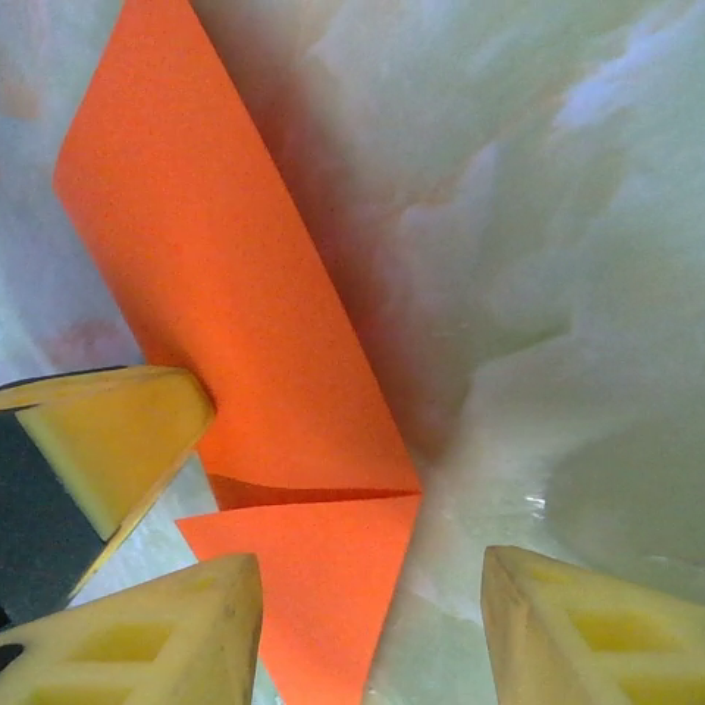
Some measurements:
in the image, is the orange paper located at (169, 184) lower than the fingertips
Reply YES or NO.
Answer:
NO
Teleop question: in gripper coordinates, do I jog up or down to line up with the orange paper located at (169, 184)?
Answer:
Up
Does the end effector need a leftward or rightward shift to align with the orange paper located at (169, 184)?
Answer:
Left
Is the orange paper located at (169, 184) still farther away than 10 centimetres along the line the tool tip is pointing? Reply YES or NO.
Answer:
NO
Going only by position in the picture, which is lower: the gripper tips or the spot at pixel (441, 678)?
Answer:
The spot at pixel (441, 678)
